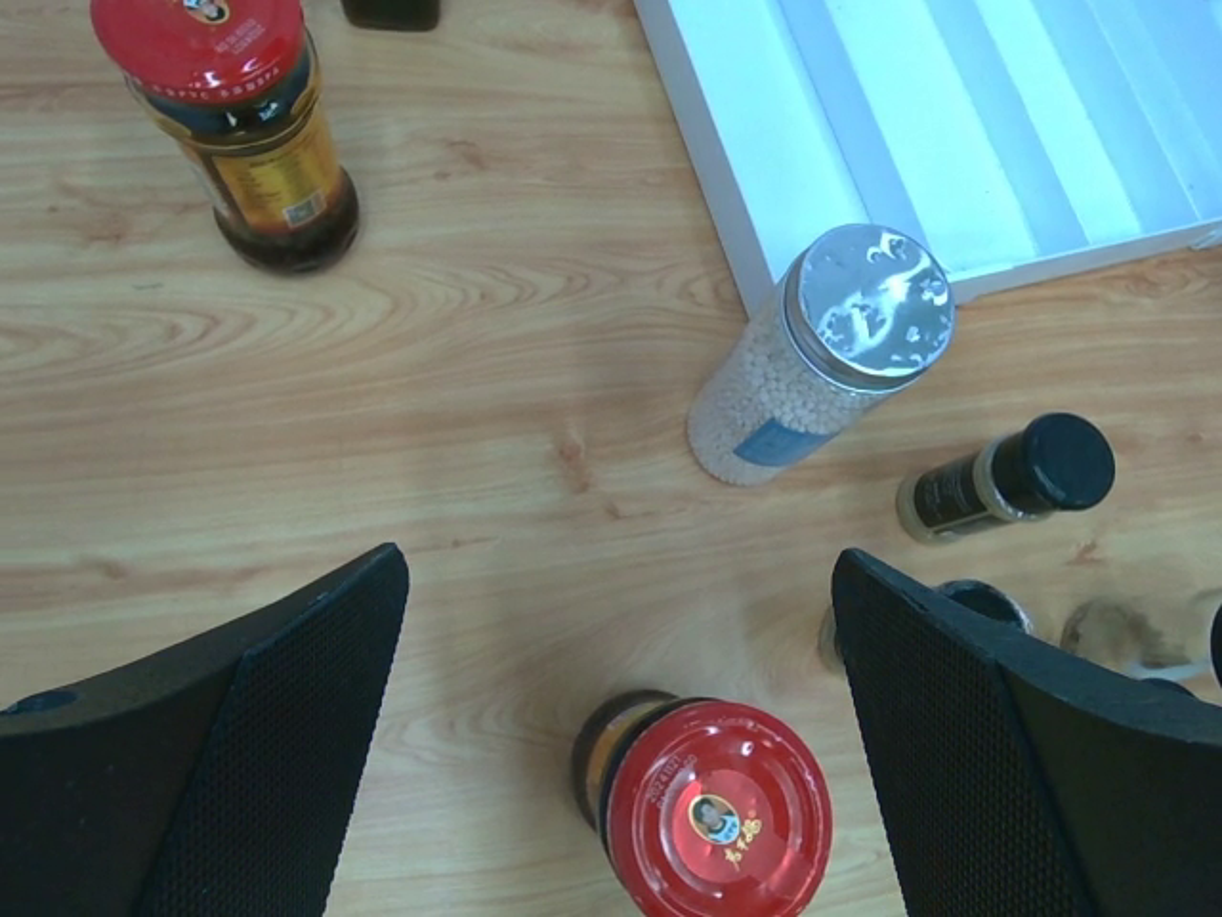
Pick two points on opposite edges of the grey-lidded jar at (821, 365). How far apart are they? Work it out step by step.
True span: about 5.3 cm
Edges: (769, 300), (861, 415)
Apparent span = sqrt((861 - 769)^2 + (415 - 300)^2) = 147 px
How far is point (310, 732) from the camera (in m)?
0.104
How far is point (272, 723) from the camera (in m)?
0.093
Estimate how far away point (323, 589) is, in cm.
11.6
